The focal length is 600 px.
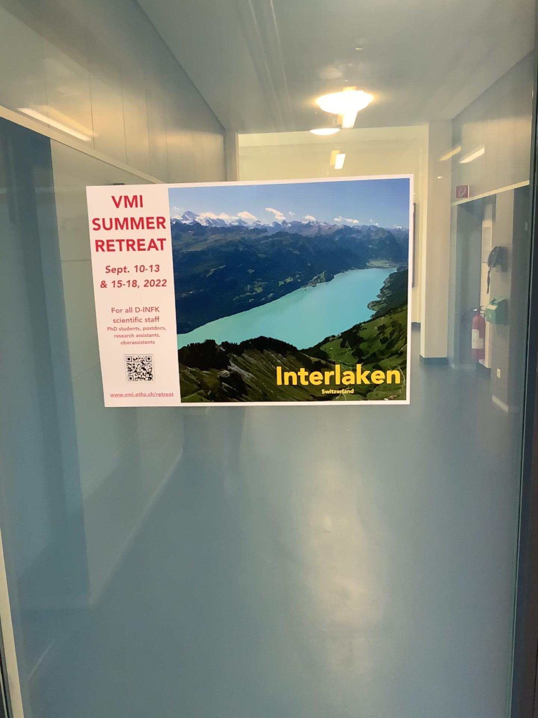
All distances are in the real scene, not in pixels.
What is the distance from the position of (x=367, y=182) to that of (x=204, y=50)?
4.39m

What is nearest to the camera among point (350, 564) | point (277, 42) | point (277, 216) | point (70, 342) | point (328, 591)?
point (277, 216)

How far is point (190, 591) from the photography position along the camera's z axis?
2.88 meters

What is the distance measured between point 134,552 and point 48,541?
0.64 meters

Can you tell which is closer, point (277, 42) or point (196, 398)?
point (196, 398)

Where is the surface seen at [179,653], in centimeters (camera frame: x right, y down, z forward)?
(-36, 123, 244)

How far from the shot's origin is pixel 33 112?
2307 mm

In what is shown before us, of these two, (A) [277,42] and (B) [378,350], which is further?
(A) [277,42]

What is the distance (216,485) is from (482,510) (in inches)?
68.7

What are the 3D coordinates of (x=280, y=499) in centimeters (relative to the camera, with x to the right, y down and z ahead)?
(8, 97, 392)

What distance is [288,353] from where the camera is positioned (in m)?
0.81

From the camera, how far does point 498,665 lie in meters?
2.37

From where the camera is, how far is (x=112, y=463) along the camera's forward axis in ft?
10.0

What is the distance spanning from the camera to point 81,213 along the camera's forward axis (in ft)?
8.43

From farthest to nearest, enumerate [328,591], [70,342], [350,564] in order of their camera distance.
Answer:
[350,564] → [328,591] → [70,342]

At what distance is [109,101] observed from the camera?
3.16 meters

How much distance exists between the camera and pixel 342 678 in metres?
2.27

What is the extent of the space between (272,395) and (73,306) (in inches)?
76.5

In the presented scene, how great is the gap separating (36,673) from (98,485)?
2.76 ft

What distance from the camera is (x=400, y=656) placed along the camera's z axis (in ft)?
7.85

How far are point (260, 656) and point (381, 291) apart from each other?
2098mm

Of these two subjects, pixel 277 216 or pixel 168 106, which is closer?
pixel 277 216

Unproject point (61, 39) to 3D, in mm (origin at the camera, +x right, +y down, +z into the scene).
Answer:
(-884, -1336, 2561)
